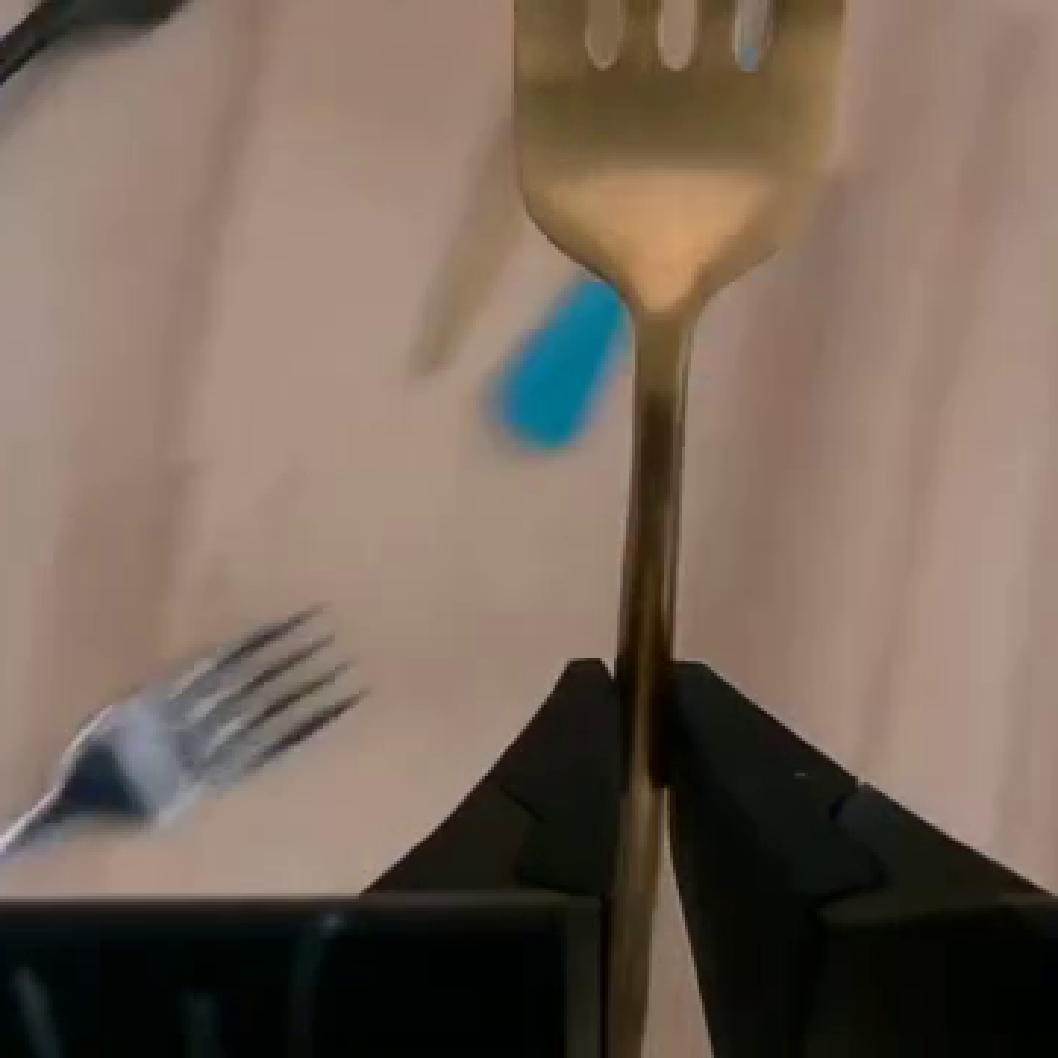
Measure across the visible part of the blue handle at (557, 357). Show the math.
Physical span ~ 1.9 cm
Edges: (529, 339), (600, 386)
Span in the image = sqrt((600 - 529)**2 + (386 - 339)**2) = 85 px
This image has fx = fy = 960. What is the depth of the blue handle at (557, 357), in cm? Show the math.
Depth = focal length * physical span / span in the image = 960 * 1.9 / 85 = 21.5 cm
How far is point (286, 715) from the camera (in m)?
0.201
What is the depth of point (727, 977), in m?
0.082
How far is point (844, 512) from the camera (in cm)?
22.3
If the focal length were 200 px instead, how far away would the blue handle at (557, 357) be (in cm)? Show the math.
Depth = focal length * physical span / span in the image = 200 * 1.9 / 85 = 4.5 cm
